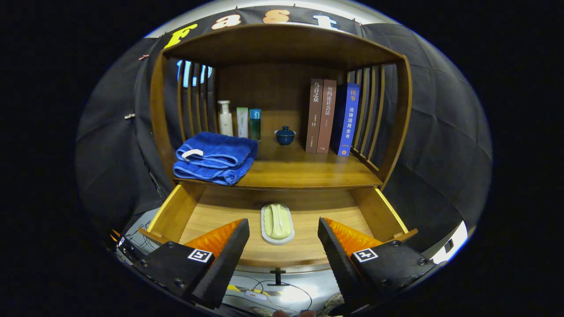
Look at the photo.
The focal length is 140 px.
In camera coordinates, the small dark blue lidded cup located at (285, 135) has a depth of 0.46 m.
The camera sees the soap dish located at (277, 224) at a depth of 0.30 m.
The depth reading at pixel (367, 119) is 0.37 m.
